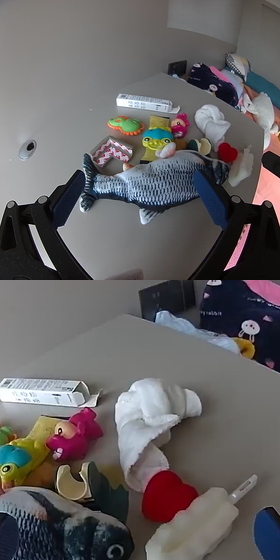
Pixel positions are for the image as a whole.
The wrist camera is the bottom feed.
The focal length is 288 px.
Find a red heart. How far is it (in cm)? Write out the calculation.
Pixel: (168, 495)
Opposite edges: (146, 518), (181, 479)
Span in pixels = sqrt((181 - 146)^2 + (518 - 479)^2) = 52 px
Actual span: about 4.4 cm
Distance from the camera = focal length * actual span / span in pixels = 288 * 4.4 / 52 = 24.4 cm
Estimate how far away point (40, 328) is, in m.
0.471
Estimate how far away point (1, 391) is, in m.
0.392
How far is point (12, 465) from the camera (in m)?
0.251
